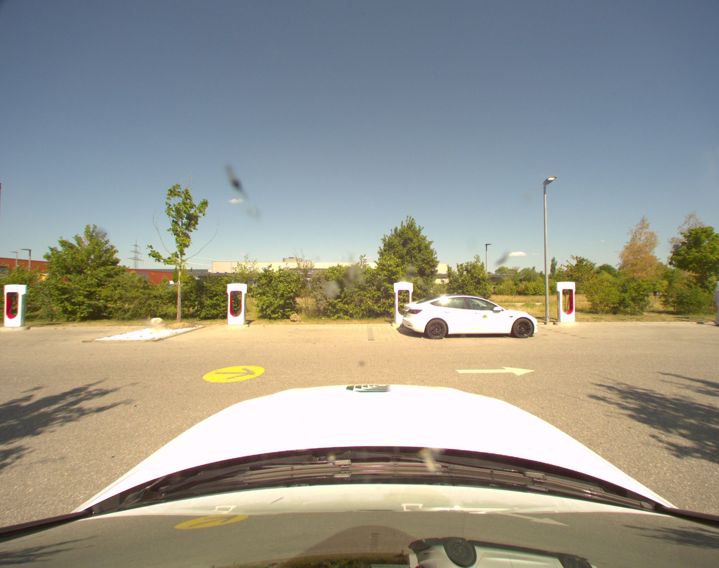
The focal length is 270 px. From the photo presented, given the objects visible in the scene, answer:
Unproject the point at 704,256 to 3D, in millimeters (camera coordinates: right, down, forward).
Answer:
(22829, -1709, 18069)

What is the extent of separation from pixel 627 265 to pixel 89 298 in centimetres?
4472

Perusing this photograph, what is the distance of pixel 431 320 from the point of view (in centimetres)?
879

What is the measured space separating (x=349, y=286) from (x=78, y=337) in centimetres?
1045

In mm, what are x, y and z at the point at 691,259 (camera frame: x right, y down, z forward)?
(21964, -1495, 18044)

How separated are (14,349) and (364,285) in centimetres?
1152

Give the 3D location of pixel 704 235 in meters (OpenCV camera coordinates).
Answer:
(22.50, -3.10, 17.82)

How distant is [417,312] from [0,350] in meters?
11.8

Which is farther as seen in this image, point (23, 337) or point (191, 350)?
point (23, 337)

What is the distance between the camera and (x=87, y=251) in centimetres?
1677

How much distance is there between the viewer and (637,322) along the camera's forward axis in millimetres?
11593

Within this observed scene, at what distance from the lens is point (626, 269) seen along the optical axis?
31.3 m

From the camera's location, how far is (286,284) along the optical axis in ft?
44.9

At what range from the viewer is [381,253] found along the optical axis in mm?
16684

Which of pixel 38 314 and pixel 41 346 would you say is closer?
pixel 41 346

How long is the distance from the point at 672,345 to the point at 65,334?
1967 centimetres

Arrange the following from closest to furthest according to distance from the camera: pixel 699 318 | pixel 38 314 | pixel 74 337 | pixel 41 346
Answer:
1. pixel 41 346
2. pixel 74 337
3. pixel 699 318
4. pixel 38 314

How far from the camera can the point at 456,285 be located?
1369 cm

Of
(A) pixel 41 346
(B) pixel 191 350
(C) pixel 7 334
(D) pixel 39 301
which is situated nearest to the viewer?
(B) pixel 191 350

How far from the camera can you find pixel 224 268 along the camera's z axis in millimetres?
72210

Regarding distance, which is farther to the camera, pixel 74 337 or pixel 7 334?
pixel 7 334

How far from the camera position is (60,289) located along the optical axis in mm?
13185

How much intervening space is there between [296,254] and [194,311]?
709 centimetres
